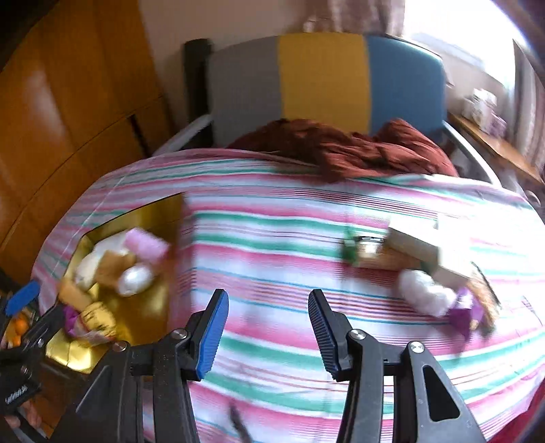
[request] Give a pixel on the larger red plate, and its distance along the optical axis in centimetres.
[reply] Not in this picture
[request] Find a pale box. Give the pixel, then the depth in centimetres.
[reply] 419,250, 20.3 centimeters
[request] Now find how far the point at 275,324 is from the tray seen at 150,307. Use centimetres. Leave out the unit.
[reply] 17.3
